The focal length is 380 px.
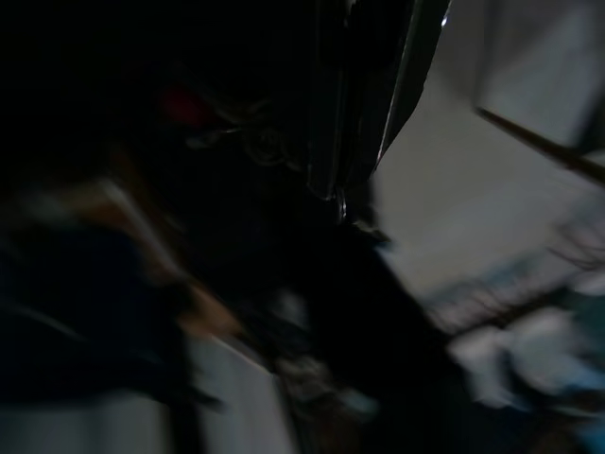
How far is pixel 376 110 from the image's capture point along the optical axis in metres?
0.072

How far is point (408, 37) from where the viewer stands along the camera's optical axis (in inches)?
2.49

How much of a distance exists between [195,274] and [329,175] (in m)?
0.847

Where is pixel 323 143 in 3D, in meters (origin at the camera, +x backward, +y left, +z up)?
(-0.079, -0.004, 0.019)

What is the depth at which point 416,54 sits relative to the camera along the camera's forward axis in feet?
0.216

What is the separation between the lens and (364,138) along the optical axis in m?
0.079

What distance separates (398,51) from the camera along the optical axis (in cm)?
6.4

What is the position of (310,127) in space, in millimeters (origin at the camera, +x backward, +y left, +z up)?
(-77, -1, 22)

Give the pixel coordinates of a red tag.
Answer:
(186, 107)

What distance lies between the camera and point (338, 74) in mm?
65

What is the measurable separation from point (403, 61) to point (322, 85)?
0.015 m

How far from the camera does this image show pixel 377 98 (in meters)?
0.070

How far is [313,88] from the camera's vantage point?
0.068 meters
